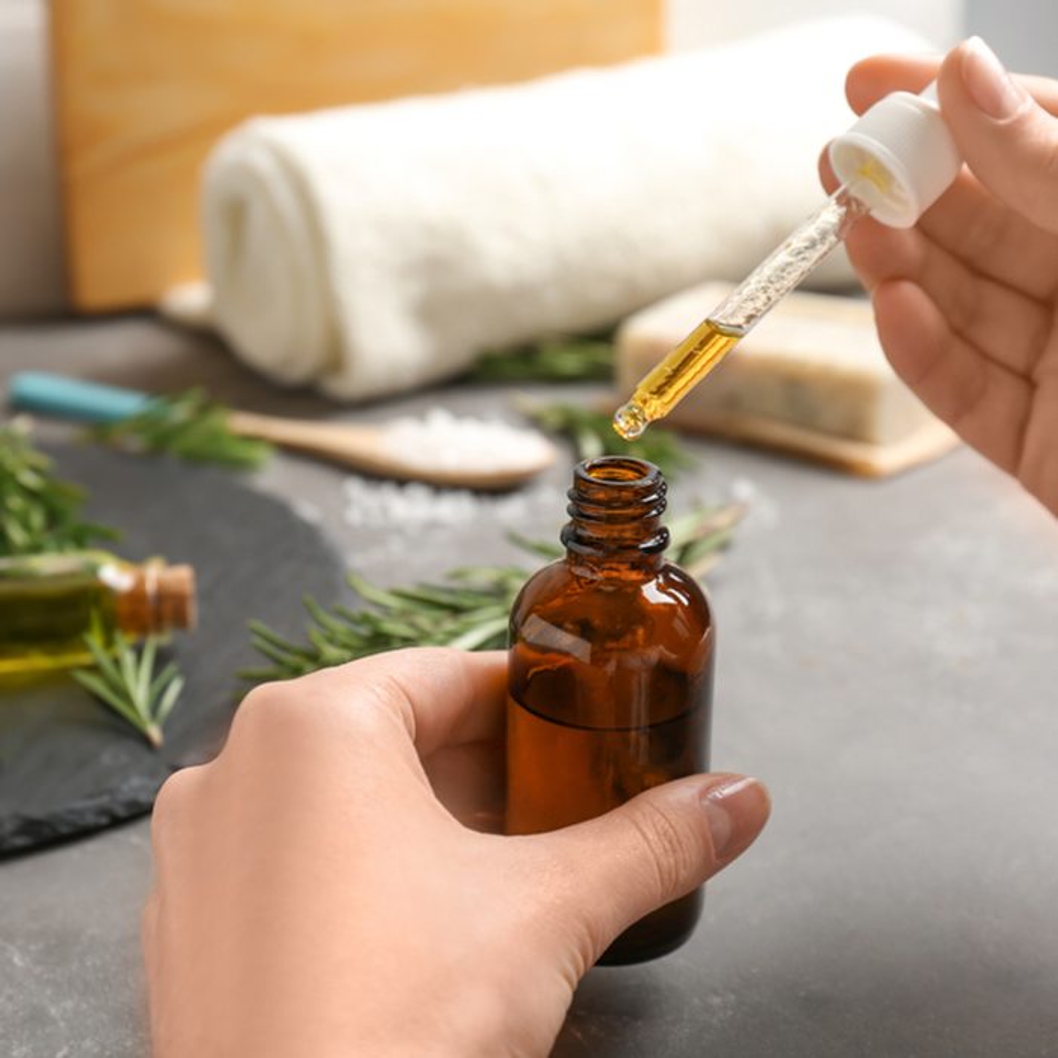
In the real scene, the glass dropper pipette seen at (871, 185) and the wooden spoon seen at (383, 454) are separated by 25 cm, point to point.
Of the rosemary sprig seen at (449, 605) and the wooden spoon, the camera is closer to the rosemary sprig.
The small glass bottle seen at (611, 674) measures 4 cm across.
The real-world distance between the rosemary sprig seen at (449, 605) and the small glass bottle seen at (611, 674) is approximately 14 cm.
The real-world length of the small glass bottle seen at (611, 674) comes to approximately 9 cm.
